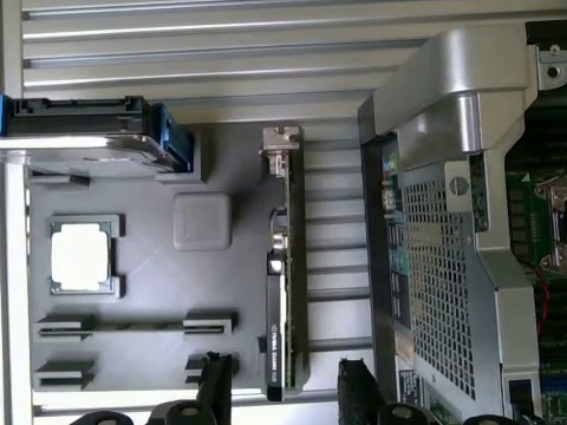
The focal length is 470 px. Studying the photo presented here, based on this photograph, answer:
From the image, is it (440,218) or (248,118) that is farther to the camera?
(248,118)

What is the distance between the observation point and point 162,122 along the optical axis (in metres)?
0.232

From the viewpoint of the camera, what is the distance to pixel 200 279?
0.362m

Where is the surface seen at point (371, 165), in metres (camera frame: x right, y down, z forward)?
(0.066, -0.036, 0.360)

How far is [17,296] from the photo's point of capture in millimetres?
357

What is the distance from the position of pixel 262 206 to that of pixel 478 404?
200 millimetres

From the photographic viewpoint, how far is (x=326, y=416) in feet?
1.218

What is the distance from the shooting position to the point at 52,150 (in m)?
0.221

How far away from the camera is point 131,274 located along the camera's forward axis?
357 mm

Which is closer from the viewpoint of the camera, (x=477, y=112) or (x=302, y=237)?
(x=477, y=112)

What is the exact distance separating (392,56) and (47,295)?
0.334 m

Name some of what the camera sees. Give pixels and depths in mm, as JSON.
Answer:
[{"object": "tray", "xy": [142, 289], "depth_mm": 358}, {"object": "gpu", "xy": [282, 262], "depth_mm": 292}, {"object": "processor", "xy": [83, 256], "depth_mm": 341}]

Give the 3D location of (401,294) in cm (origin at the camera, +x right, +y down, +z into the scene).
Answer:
(8.3, 5.8, 33.9)

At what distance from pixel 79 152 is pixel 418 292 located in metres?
0.220

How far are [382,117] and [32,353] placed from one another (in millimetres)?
316

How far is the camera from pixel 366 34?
1.245 ft

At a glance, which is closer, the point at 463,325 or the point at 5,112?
the point at 5,112

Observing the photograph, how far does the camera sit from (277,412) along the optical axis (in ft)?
1.211
